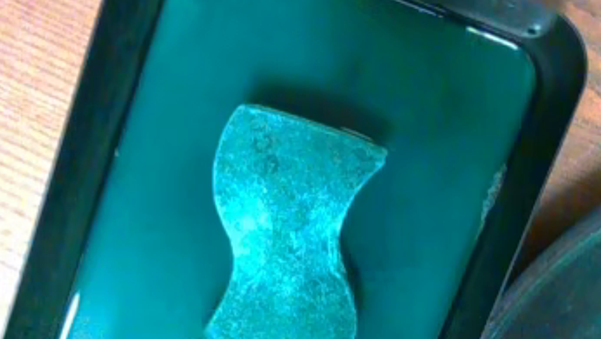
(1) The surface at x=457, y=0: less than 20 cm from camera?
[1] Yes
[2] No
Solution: 2
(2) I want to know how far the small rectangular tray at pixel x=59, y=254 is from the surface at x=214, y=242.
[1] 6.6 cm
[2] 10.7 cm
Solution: 1
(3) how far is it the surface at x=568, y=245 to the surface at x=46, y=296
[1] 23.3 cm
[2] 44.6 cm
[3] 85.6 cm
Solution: 1
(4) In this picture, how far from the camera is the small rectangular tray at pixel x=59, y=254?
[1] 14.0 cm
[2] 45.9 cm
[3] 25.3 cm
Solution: 3
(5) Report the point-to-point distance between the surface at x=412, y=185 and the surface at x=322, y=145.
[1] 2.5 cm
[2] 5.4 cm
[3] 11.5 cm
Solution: 2
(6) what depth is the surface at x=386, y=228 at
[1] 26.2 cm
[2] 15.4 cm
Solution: 1
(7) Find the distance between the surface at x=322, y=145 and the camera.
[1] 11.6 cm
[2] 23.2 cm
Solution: 2
